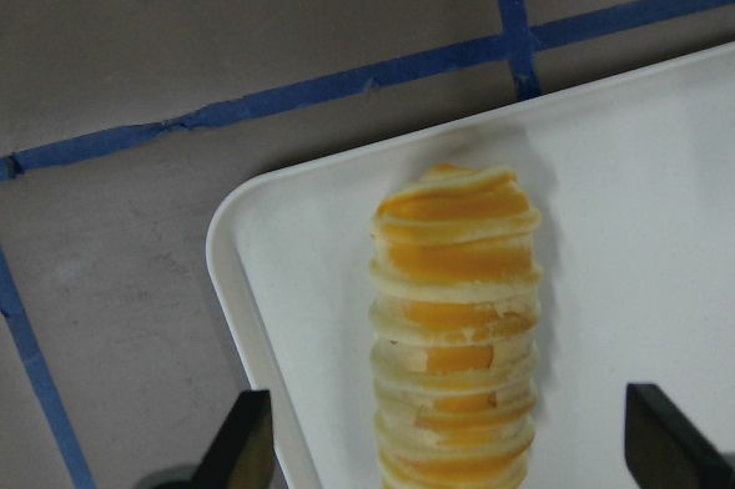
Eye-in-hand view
1. Left/right offset of the plate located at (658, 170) with respect to the end effector?
Roughly 9.4 cm right for the plate.
2. From the hand camera, give the plate's vertical offset from the gripper centerline.
Moving 5.8 cm up aligns it.
